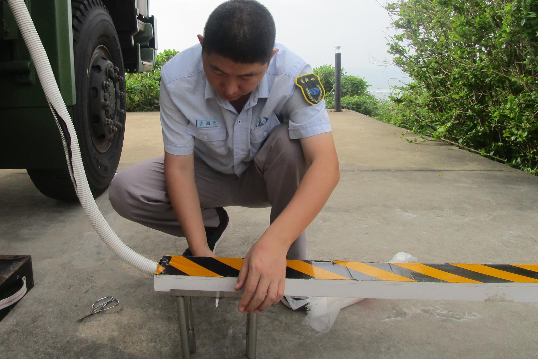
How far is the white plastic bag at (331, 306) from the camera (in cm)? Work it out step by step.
Edge pixels: (309, 325), (401, 251)
True span ≈ 32.5 cm
Span in the image = √((401 - 309)² + (325 - 251)²) = 118 px
Focal length ≈ 450 px
Distance from the camera = focal length × true span / span in the image = 450 × 32.5 / 118 = 123.9 cm
